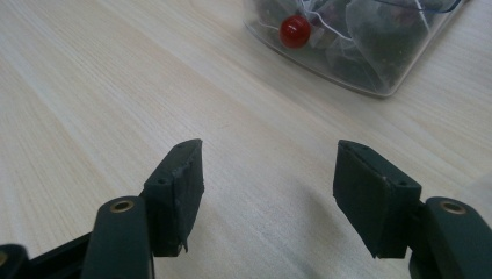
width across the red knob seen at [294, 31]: 16 mm.
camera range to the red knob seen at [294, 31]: 133 mm.
